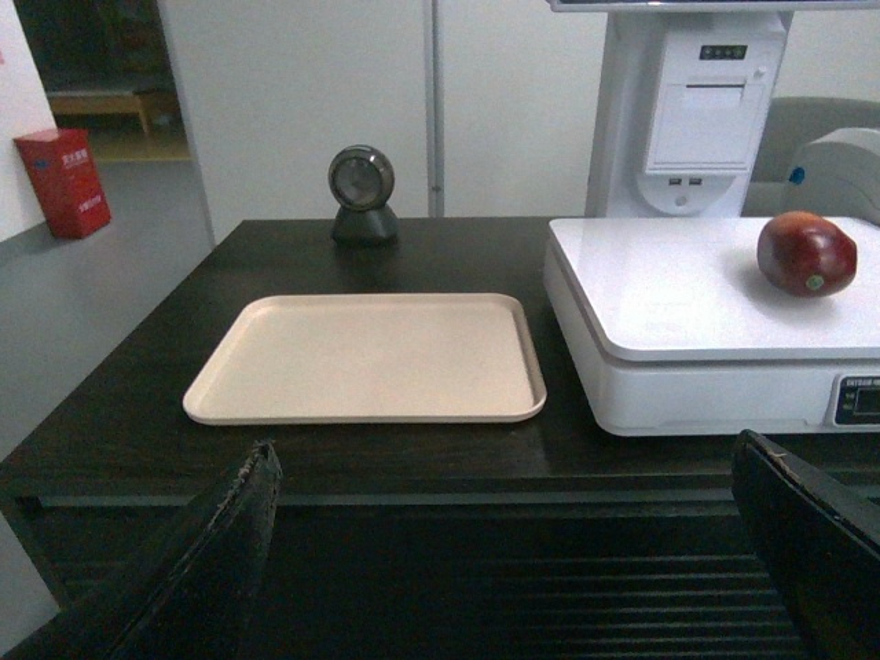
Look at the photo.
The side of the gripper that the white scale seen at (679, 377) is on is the right.
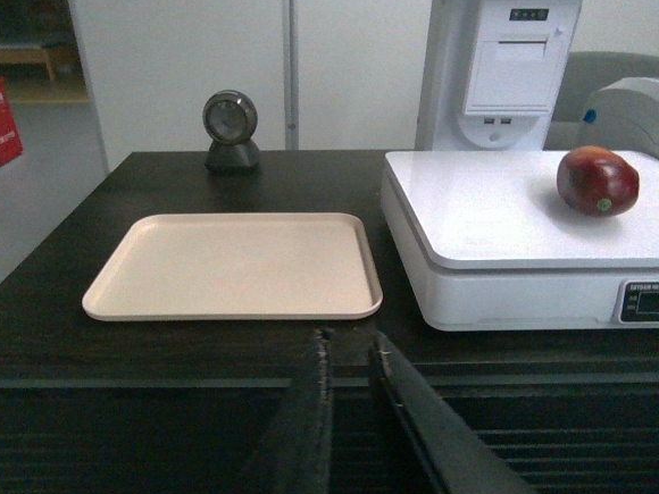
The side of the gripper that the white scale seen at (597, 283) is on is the right.
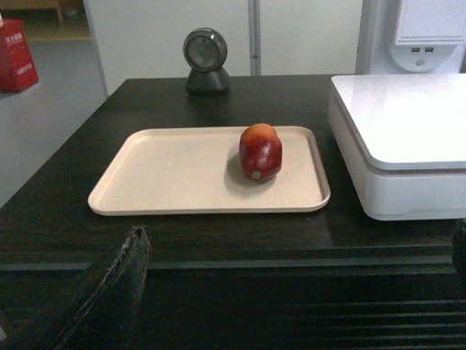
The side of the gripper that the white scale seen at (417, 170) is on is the right.
